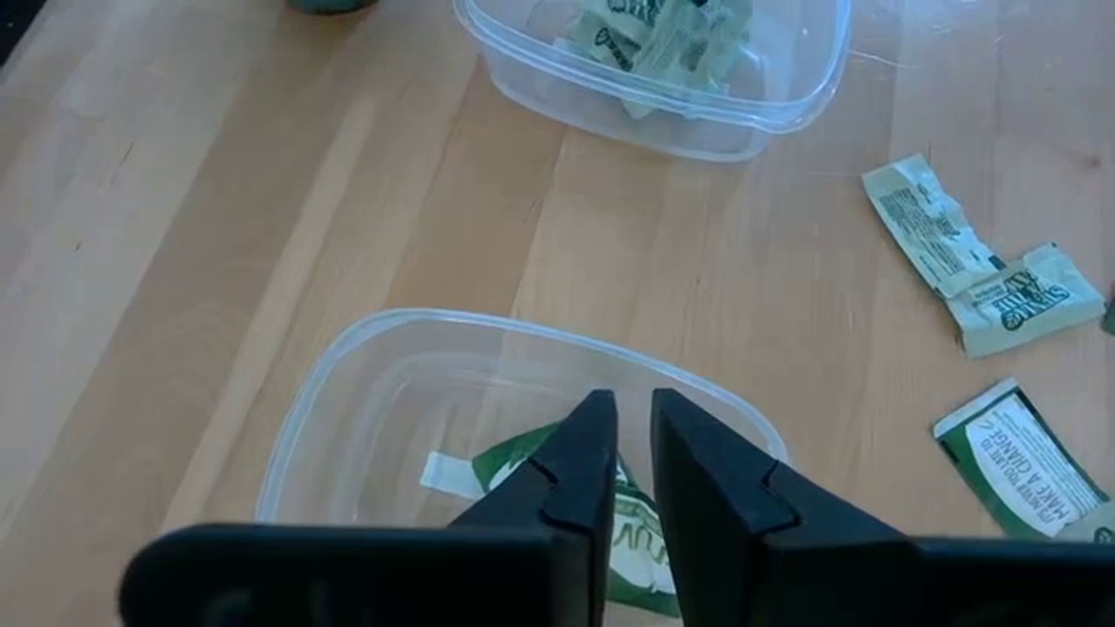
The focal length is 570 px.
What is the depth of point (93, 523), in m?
0.19
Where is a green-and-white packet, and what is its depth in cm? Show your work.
Position in the image: (953, 260)
Edge pixels: (886, 166), (972, 284)
Size in pixels = sqrt((972 - 886)^2 + (284 - 166)^2) = 146 px
Actual size ≈ 6.0 cm
Depth = focal length * actual size / size in pixels = 570 * 6.0 / 146 = 23.4 cm
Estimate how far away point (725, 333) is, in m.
0.22
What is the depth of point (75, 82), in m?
0.24
